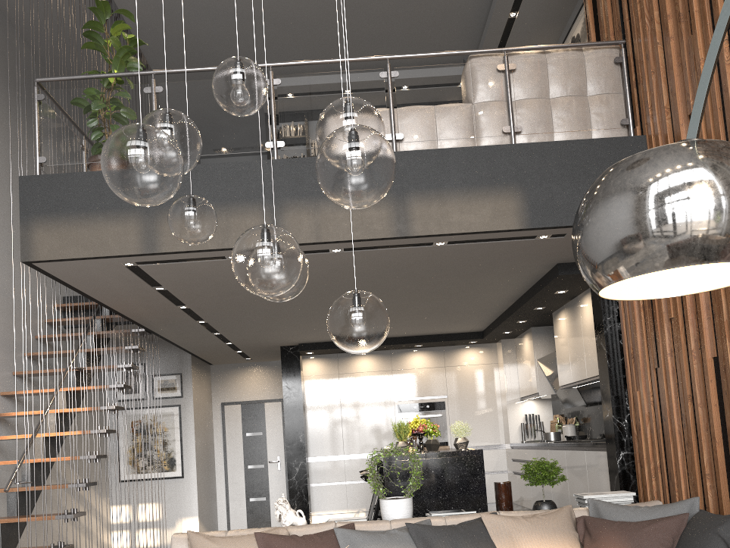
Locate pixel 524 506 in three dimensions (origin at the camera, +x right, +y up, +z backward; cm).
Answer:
(199, -287, -791)

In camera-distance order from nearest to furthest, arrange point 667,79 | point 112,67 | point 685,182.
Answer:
point 685,182 → point 667,79 → point 112,67

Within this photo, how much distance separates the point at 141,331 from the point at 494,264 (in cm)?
386

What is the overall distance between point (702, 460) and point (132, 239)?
3.95m

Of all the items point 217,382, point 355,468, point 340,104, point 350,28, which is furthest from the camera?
point 217,382

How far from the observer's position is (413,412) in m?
8.93

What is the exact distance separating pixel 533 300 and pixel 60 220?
4219 millimetres

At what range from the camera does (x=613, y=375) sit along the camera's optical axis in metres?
5.16

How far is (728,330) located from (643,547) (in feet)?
4.46

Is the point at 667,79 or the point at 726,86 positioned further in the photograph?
the point at 667,79

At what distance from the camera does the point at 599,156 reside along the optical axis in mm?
4762

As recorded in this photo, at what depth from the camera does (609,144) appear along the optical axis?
4.79 meters

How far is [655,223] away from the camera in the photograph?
100 centimetres

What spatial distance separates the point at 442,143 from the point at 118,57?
2.38 meters

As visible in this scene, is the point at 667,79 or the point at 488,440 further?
the point at 488,440

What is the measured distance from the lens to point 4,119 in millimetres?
7086

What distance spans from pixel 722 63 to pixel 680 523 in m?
2.48

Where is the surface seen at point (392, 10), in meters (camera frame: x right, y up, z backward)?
(0.30, 2.82, -7.85)

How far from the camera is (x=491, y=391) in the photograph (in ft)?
29.6

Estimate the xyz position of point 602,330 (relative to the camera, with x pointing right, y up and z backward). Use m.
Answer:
(1.89, -0.45, -5.29)

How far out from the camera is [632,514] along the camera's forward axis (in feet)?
11.5

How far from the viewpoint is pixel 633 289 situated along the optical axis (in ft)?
4.10

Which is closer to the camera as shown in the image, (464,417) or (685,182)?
(685,182)
